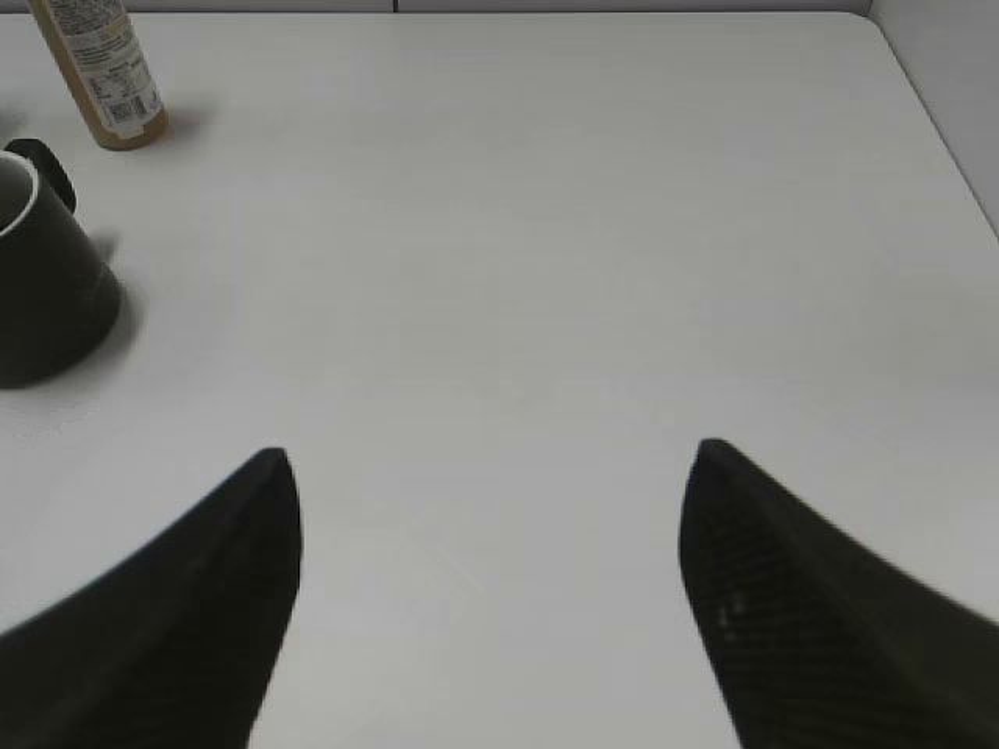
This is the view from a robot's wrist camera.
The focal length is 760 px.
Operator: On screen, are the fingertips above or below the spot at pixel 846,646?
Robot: The fingertips appear above the spot at pixel 846,646 in the 2D image.
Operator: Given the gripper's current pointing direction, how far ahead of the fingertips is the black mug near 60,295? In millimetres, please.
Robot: 259 mm.
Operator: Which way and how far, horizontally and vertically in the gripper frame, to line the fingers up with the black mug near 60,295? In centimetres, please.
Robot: It's 20.7 cm left and 6.0 cm down in the gripper's frame.
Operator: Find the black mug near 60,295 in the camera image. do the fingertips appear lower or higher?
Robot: The fingertips are lower in the camera image.
